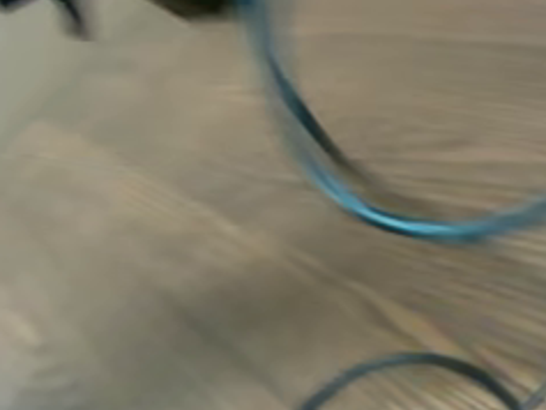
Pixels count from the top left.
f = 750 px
Question: Length of the straight line joining the spot at pixel x=125, y=40 and the spot at pixel x=351, y=385? Answer in millimetres. Digits only.
Answer: 740

Question: Let me check the distance from the spot at pixel x=19, y=190 to the spot at pixel x=24, y=358. Answer in millimetres. Digits only.
Answer: 304

Question: Can you tell how much farther the camera is from the spot at pixel x=125, y=40 than from the spot at pixel x=130, y=243? Answer in millimetres. Digits only.
Answer: 400

Question: How far off is the spot at pixel x=351, y=385 from whoever took this picture? Answer in millimetres. Digits only.
Answer: 379

Question: Determine the distance from the spot at pixel x=47, y=8 to the spot at pixel x=130, y=243. Answer in millimetres. Digits only.
Answer: 497

Question: What's farther from the viewpoint: the spot at pixel x=47, y=8 or the spot at pixel x=19, y=190?
Answer: spot at pixel x=47, y=8

Question: Tell me the distance from the viewpoint to the spot at pixel x=24, y=358. Answer in millimetres. Digits only.
Answer: 563

